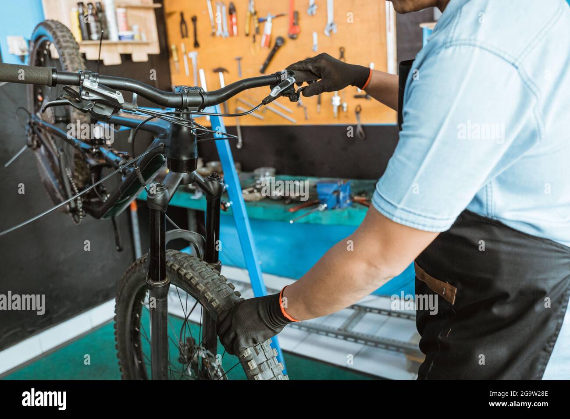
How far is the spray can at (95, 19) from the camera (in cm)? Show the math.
Edge pixels: (91, 2), (97, 40)
Actual size across the view ≈ 22.0 cm
Size in the image = √((97 - 91)² + (40 - 2)²) = 38 px
Focal length ≈ 470 px
Distance from the camera = focal length · actual size / size in the image = 470 · 22.0 / 38 = 272.1 cm
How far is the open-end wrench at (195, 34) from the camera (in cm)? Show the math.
Edge pixels: (193, 15), (196, 48)
Actual size across the view ≈ 22.5 cm
Size in the image = √((196 - 193)² + (48 - 15)²) = 33 px
Distance from the camera = focal length · actual size / size in the image = 470 · 22.5 / 33 = 320.5 cm
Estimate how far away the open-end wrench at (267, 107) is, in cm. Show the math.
Edge pixels: (237, 106), (296, 121)
Actual size across the view ≈ 39.0 cm
Size in the image = √((296 - 237)² + (121 - 106)²) = 61 px
Distance from the camera = focal length · actual size / size in the image = 470 · 39.0 / 61 = 300.5 cm
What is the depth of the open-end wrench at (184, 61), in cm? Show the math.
Edge pixels: (182, 42), (188, 76)
Actual size across the view ≈ 24.3 cm
Size in the image = √((188 - 182)² + (76 - 42)²) = 35 px
Distance from the camera = focal length · actual size / size in the image = 470 · 24.3 / 35 = 326.3 cm
